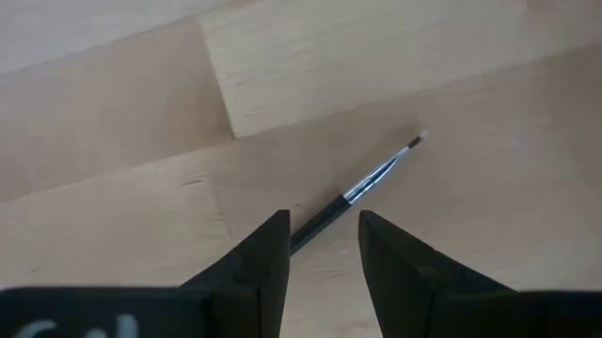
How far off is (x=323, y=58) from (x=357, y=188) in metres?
0.050

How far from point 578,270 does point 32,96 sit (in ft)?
0.754

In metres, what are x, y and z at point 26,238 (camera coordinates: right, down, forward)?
(-0.117, 0.030, 0.129)

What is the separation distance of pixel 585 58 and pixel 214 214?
5.77 inches

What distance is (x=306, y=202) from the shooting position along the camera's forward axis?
12.0 centimetres

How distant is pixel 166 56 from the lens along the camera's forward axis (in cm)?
10.8

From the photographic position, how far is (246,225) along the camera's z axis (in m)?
0.124

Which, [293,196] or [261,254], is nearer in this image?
[261,254]

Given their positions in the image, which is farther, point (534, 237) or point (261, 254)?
point (534, 237)

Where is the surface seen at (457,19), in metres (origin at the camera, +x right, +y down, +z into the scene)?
(0.054, -0.051, 0.102)

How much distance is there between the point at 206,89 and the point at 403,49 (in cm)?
7.2

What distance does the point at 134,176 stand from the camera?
120mm

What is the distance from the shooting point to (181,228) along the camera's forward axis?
125mm

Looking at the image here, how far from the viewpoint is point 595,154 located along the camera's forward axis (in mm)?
114

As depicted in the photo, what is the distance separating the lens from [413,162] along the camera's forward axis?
0.379 feet

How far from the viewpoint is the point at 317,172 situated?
117mm

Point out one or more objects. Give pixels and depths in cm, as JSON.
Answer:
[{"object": "thin brush", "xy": [362, 188], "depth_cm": 11.7}]
